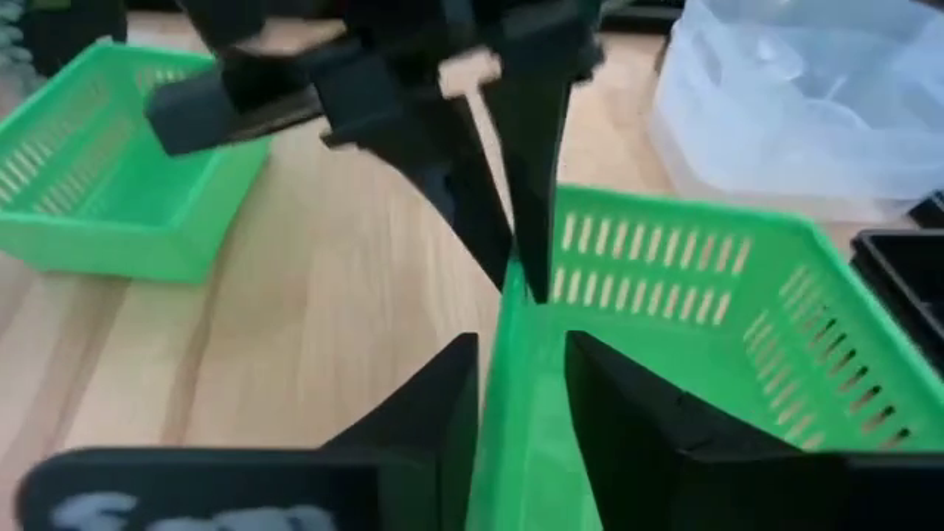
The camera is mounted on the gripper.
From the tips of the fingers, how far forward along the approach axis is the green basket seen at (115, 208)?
About 18.5 centimetres, forward only.
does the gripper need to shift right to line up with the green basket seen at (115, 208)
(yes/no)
No.
